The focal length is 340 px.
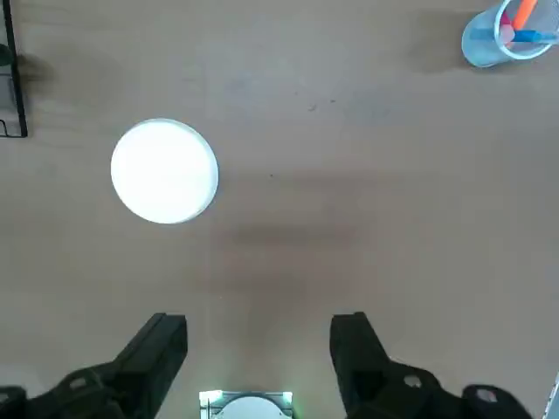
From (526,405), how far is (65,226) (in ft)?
3.434

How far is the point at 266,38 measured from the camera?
533 millimetres

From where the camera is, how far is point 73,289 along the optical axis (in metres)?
0.649

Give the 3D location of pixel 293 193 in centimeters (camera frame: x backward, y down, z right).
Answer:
(-60.5, -3.5, 2.1)

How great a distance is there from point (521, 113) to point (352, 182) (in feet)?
1.016

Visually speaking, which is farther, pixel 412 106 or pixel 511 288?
pixel 511 288

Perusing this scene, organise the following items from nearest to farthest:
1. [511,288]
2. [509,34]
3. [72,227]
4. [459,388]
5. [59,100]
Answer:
[509,34], [59,100], [72,227], [511,288], [459,388]

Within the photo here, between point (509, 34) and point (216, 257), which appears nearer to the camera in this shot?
point (509, 34)

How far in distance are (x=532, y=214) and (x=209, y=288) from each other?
62.8 cm

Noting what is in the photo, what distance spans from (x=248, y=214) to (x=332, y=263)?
0.185 meters

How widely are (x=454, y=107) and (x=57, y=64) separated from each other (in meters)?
0.656

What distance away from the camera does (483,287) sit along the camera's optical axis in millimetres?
670

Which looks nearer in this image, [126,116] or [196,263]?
[126,116]

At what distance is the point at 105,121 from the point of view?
1.846ft

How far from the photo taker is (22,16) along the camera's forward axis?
0.517m

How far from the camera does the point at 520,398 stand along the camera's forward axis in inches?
29.81

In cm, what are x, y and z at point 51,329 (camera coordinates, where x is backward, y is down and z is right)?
(-67.3, 23.5, -46.3)

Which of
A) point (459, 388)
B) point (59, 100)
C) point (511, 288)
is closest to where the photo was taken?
point (59, 100)

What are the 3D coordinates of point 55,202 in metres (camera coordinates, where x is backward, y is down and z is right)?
(-0.600, -0.020, -0.406)

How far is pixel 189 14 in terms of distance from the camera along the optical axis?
1.707 ft

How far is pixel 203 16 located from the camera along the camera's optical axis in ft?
1.711

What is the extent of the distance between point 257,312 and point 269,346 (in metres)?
0.085

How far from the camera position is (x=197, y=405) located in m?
0.739
